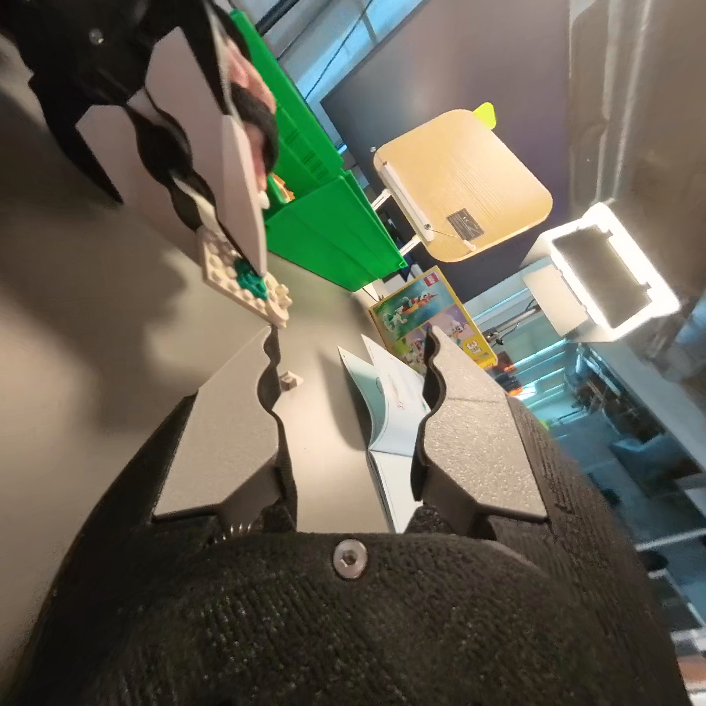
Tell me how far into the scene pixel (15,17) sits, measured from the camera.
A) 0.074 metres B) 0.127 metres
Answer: B
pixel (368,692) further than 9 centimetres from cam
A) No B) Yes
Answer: A
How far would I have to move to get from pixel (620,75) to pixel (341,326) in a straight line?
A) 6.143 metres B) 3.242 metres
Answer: B
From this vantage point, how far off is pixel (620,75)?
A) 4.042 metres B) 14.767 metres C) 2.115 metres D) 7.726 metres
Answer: C
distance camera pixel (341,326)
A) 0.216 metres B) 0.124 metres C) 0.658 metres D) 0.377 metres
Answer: D
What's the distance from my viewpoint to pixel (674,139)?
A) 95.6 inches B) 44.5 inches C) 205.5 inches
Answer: A
